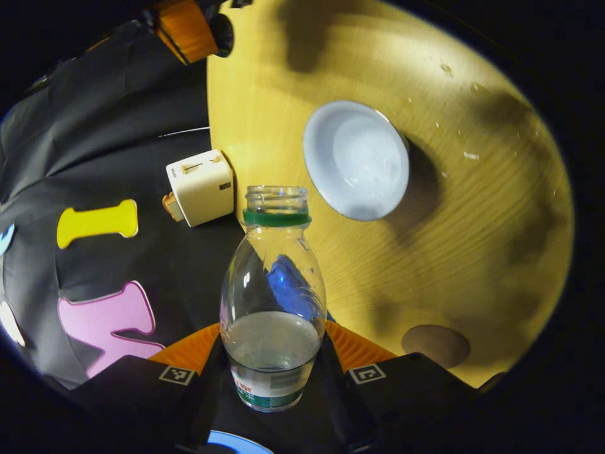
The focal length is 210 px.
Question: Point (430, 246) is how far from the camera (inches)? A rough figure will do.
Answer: The distance from the camera to point (430, 246) is 5 in.

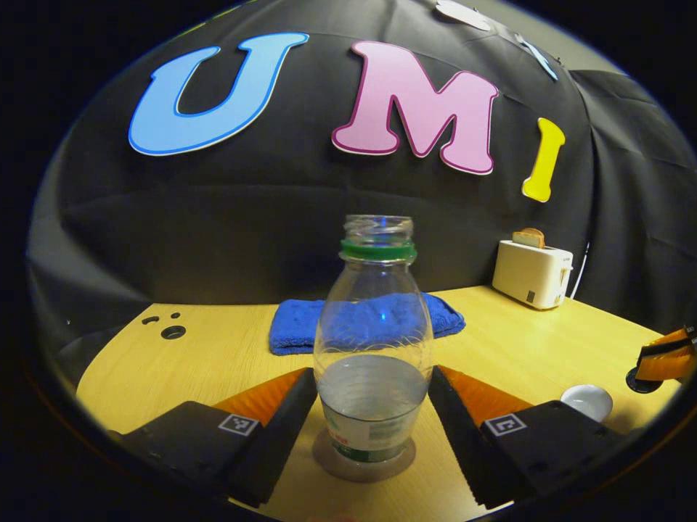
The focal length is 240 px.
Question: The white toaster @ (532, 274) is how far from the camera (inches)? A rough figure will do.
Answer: The distance from the camera to the white toaster @ (532, 274) is 15 in.

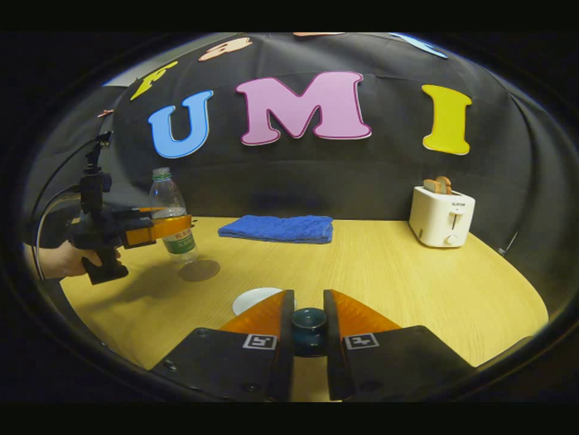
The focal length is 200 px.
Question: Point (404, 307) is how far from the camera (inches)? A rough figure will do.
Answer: The distance from the camera to point (404, 307) is 9 in.

